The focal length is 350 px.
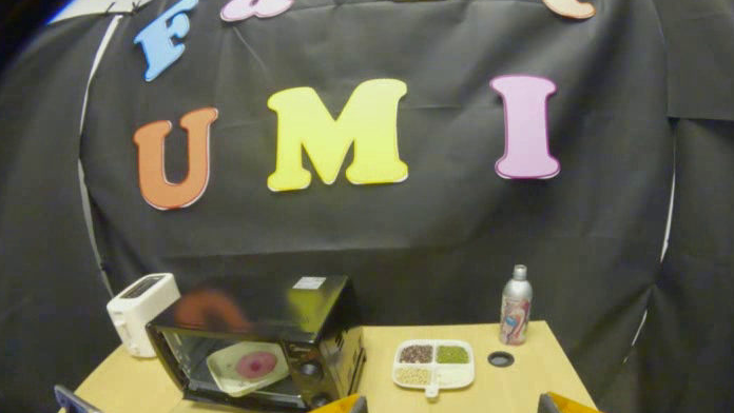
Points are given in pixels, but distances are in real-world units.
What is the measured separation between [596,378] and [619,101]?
100.7 centimetres

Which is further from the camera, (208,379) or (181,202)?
(181,202)

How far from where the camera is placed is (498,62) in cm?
76.6

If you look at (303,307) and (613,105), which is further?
(613,105)

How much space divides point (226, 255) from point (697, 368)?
4.403 feet

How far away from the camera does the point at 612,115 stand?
703 mm

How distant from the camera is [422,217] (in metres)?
0.829

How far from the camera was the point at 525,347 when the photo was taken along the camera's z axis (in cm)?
59.4

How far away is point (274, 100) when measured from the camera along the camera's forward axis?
85.5cm

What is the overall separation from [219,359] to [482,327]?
0.592 m

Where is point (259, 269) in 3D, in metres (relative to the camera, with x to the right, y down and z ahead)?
(-0.298, 0.178, 0.883)

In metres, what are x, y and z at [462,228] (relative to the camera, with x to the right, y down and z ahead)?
(0.234, 0.058, 0.812)

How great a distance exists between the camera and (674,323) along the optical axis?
0.589 metres

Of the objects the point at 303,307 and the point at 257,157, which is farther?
the point at 257,157

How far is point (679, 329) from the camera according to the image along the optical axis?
1.845 feet

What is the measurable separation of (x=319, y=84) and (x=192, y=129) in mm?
370

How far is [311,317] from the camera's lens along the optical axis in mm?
484

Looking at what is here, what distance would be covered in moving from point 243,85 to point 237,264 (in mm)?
555

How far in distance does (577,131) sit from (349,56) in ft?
2.067

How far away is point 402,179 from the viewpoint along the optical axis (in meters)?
0.833

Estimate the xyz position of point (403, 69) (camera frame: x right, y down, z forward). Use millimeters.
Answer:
(70, -410, 814)
